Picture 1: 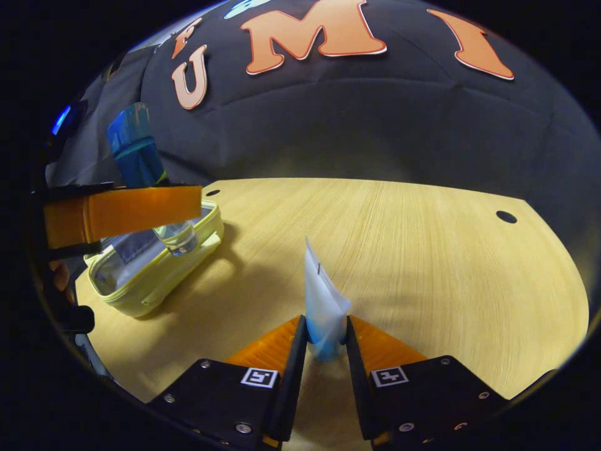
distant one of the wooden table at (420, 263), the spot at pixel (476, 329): wooden table at (420, 263)
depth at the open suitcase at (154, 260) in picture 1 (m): 0.212
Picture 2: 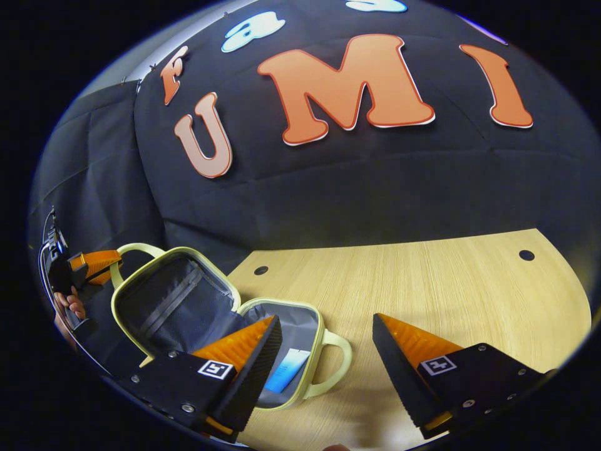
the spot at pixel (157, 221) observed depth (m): 0.799
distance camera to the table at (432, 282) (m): 0.376
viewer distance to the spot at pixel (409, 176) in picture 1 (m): 0.436
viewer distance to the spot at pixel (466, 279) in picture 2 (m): 0.333
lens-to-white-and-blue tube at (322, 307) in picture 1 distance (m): 0.116
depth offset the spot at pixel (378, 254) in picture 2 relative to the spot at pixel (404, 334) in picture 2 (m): 0.450
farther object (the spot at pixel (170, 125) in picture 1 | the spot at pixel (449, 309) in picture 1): spot at pixel (170, 125) in picture 1
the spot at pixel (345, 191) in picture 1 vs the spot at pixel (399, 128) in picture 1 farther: spot at pixel (345, 191) in picture 1
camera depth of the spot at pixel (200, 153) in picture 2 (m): 0.602
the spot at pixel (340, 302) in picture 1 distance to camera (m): 0.116
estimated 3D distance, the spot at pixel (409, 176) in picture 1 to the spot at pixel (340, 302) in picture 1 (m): 0.448
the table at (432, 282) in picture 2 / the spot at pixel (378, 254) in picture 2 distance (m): 0.196
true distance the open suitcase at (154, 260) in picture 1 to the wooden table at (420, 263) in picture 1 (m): 0.359
